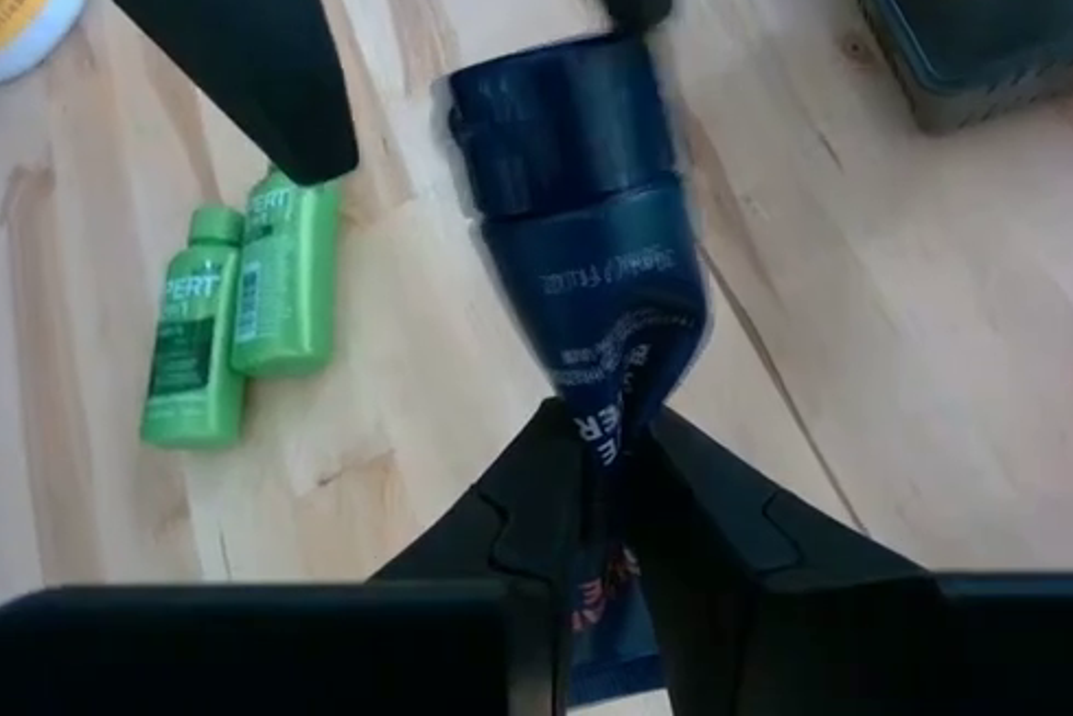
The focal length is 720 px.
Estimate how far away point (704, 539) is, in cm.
7.5
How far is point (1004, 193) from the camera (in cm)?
22.5
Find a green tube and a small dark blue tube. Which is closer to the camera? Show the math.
Green tube: pixel (193, 406), depth: about 26.3 cm
Small dark blue tube: pixel (559, 117), depth: about 8.0 cm
Depths: 8.0 < 26.3
Closer: small dark blue tube
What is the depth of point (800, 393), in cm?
22.6
